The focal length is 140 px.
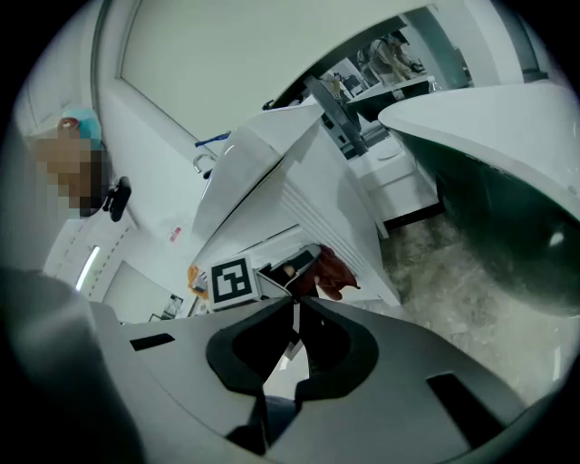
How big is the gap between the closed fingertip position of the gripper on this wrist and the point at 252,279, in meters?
0.08

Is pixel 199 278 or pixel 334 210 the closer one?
pixel 334 210

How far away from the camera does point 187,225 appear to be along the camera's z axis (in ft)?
4.54

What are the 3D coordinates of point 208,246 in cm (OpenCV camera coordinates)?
(-32.6, 5.7, 46.9)

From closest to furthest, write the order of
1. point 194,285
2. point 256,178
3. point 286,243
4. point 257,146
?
point 257,146, point 256,178, point 286,243, point 194,285

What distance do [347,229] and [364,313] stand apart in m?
0.19

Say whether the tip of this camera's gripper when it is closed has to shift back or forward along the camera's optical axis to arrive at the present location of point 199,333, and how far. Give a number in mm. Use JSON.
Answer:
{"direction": "back", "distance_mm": 54}

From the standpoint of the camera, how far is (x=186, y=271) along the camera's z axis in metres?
3.01

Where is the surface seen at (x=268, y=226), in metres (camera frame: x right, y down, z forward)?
(-0.052, -0.011, 0.265)

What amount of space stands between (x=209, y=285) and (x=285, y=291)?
0.10m

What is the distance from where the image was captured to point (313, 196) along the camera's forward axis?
0.20 m

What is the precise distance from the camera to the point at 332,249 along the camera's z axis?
0.853 ft

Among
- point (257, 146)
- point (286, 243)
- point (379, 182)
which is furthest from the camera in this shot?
point (379, 182)

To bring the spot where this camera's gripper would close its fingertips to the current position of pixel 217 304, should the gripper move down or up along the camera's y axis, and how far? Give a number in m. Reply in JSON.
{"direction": "down", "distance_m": 0.039}

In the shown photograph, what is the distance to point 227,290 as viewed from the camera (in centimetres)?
16.1

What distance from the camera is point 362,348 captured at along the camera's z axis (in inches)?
1.79

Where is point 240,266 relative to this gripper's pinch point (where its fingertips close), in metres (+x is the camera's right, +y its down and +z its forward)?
(-0.069, -0.004, 0.074)

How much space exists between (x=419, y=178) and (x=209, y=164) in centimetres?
124.4

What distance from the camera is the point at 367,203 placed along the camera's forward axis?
0.62 meters

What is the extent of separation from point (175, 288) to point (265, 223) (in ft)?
14.15

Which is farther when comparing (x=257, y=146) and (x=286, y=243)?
(x=286, y=243)

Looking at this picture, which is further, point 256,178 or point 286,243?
point 286,243

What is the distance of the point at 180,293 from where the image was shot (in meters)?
2.88

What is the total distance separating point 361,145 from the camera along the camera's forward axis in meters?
0.65

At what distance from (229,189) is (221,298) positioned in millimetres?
136

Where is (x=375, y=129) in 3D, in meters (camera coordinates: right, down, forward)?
(0.492, -0.631, 0.660)

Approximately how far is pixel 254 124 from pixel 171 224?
1812 millimetres
